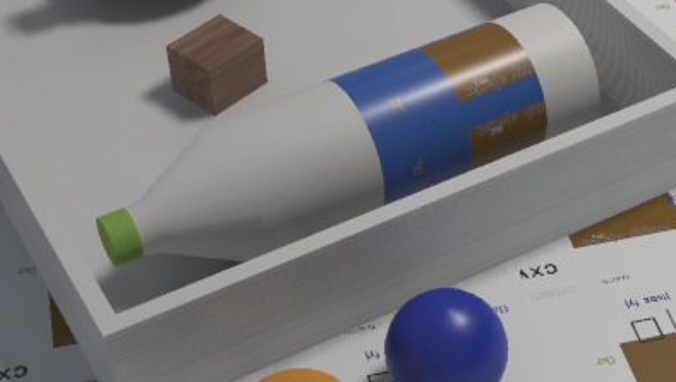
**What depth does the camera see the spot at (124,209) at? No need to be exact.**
Depth: 840 millimetres.

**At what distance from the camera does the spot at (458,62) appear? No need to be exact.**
It's roughly 879 millimetres from the lens.

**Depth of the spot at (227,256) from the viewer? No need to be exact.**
Around 852 millimetres.

